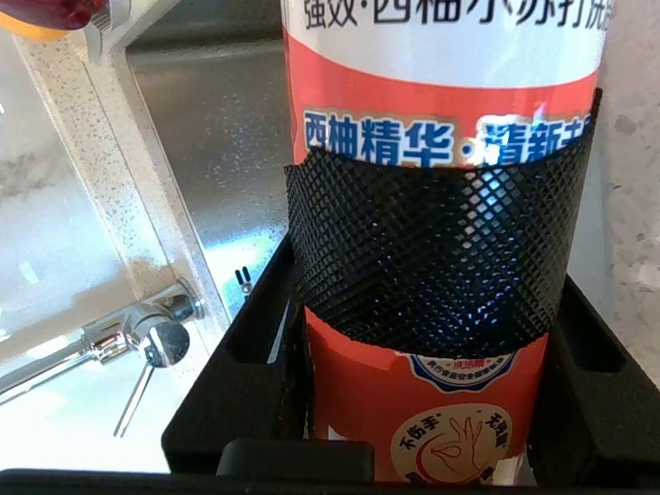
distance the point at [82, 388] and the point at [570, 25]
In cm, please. 57.3
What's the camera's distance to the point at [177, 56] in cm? 41.7
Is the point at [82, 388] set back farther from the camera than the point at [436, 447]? Yes
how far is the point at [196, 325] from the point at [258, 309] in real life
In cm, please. 46.1
